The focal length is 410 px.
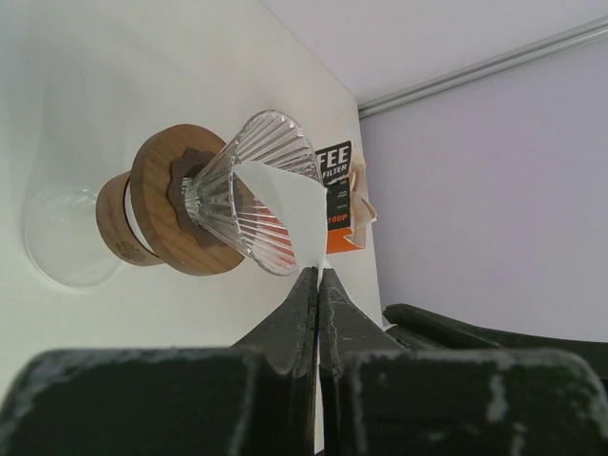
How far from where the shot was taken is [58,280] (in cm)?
32.2

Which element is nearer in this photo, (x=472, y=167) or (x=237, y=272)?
(x=237, y=272)

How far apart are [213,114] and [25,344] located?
32.9cm

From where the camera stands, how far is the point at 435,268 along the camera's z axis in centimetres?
87.6

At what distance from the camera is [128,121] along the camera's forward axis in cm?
40.8

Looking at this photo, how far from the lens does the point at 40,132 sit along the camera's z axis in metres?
0.333

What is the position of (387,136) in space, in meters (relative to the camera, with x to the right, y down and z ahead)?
(0.205, -0.224, 0.991)

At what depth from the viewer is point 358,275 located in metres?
0.802

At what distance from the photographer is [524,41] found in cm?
81.1

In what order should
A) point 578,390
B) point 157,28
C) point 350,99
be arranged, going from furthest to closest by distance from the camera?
point 350,99
point 157,28
point 578,390

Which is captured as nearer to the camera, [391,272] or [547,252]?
[547,252]

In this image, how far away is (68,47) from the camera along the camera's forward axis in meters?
0.369

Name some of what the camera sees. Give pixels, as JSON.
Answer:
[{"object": "clear glass cup", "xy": [61, 237]}, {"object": "dripper", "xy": [253, 190]}, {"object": "coffee filter", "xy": [294, 201]}]

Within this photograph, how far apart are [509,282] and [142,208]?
765 millimetres

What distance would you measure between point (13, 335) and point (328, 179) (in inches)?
14.25

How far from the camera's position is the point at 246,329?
0.495 metres

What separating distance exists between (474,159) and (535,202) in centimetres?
15.6

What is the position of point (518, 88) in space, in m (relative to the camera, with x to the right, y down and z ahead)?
(0.459, -0.298, 0.847)
